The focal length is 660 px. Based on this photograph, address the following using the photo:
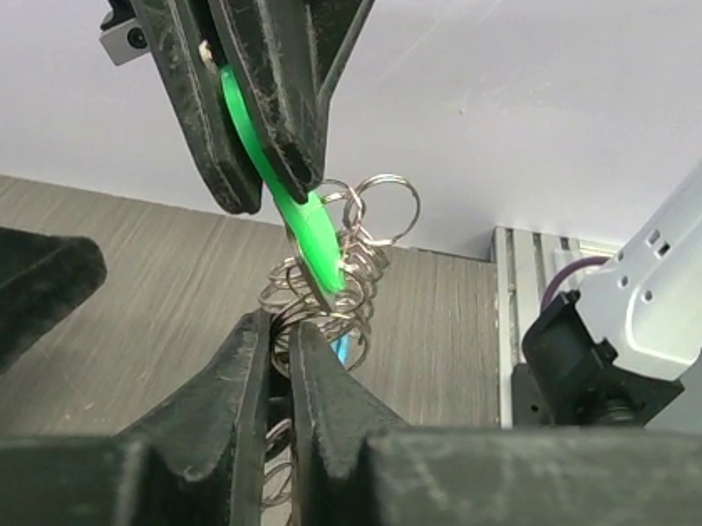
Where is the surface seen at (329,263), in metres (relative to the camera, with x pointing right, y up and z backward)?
(-0.004, 0.000, -0.122)

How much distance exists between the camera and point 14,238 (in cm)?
42.0

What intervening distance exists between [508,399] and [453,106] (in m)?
0.299

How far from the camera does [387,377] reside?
0.568m

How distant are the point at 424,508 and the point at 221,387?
6.9 centimetres

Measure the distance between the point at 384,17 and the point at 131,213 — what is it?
0.338 m

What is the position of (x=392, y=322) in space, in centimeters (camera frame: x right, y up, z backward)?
(3.8, -5.5, -62.1)

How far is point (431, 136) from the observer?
2.309 ft

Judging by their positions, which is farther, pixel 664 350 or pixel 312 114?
pixel 664 350

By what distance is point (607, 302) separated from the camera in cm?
40.0

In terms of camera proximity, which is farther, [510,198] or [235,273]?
[510,198]

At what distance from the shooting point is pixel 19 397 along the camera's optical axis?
503 millimetres

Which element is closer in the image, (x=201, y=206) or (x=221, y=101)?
(x=221, y=101)

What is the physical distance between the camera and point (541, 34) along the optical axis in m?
0.628

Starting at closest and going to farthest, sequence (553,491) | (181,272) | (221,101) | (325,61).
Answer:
(553,491)
(221,101)
(325,61)
(181,272)

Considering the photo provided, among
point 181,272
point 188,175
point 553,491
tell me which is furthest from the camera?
point 188,175

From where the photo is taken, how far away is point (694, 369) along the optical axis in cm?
61.6

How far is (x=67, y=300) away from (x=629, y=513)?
1.508 ft

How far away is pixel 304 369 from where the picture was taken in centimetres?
10.7

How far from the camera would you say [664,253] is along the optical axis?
375 mm

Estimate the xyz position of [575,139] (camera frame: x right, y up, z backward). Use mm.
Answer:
(226, 125, -687)

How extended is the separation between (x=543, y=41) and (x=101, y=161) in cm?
51.4

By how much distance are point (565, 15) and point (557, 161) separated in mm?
151
